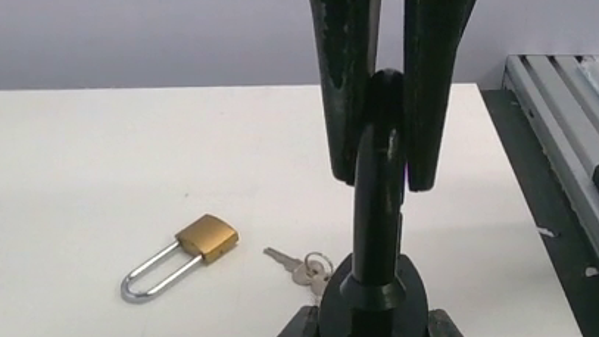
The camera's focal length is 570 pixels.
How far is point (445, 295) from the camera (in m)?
0.33
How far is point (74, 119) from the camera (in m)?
0.47
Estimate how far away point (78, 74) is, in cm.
54.9
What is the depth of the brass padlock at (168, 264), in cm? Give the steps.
Actual size ≈ 7.3 cm
Endpoints: (123, 295), (228, 225)
Size in the image = √((228 - 123)² + (295 - 225)²) = 126 px
Depth = focal length × actual size / size in the image = 570 × 7.3 / 126 = 33.0 cm
